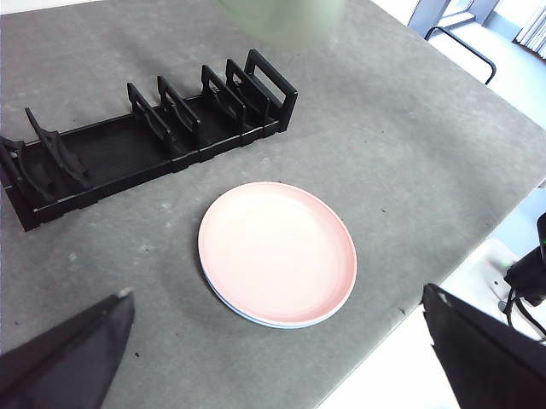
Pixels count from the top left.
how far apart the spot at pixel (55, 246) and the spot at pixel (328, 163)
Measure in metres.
approx 0.404 m
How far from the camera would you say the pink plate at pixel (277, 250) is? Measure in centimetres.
I'd estimate 50.7 cm.
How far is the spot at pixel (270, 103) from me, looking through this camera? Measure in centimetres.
It's 63.0 cm away.
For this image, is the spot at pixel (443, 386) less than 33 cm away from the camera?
no
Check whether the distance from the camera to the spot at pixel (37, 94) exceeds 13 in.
yes
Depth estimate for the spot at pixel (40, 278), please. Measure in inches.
Maybe 16.6 in.
